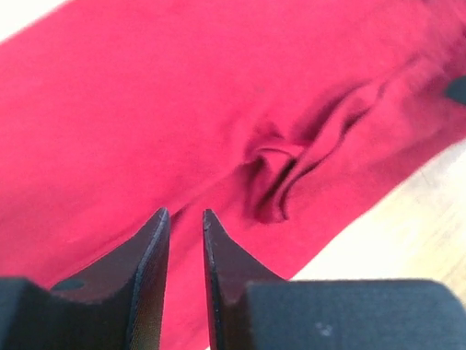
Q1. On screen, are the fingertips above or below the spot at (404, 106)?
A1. In the picture, the fingertips are below the spot at (404, 106).

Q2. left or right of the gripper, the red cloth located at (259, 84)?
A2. Right, that's it.

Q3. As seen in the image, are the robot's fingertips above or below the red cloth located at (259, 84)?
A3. The robot's fingertips appear below the red cloth located at (259, 84) in the image.

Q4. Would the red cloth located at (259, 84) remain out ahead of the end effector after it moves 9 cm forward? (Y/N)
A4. Y

